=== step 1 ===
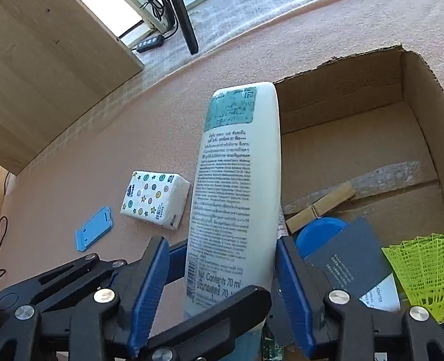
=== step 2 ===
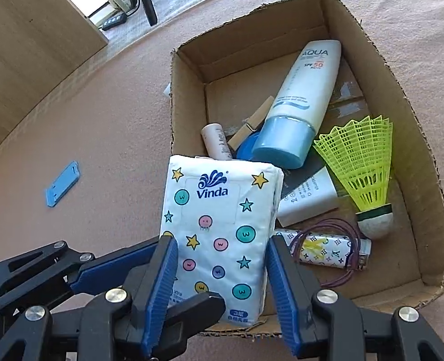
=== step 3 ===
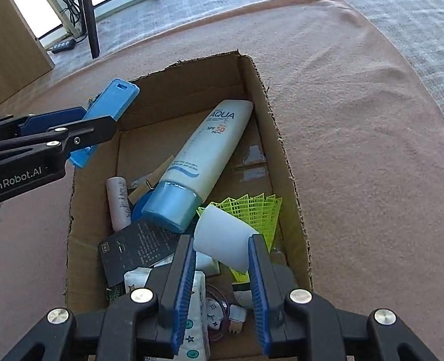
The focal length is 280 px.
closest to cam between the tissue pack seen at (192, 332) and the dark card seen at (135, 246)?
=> The tissue pack
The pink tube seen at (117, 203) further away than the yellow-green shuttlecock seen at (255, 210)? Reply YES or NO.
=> YES
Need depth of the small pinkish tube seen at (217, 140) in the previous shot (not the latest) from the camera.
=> 24.0 centimetres
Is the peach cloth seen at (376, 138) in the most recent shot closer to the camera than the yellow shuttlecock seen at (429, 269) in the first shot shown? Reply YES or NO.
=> NO
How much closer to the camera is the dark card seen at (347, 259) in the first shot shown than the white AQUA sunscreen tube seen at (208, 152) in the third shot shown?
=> 5.1 centimetres
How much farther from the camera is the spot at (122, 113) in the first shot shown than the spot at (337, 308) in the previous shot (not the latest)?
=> 35.5 centimetres
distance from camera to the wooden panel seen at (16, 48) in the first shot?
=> 36.6 centimetres
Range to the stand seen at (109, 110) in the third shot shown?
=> 19.1 centimetres
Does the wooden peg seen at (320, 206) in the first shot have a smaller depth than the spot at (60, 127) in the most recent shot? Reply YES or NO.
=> NO
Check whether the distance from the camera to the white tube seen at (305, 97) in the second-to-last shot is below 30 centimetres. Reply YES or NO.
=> YES
